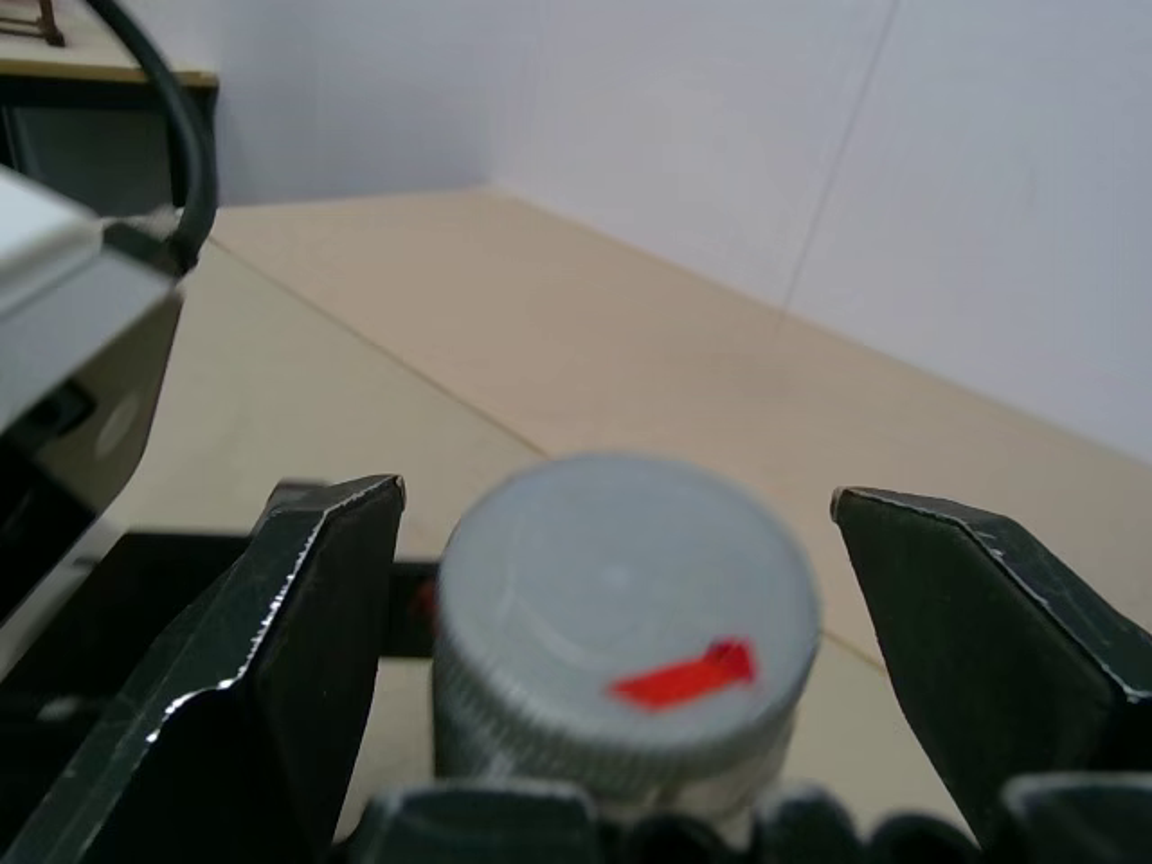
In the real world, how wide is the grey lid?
4.6 centimeters
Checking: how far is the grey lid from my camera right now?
8.2 centimeters
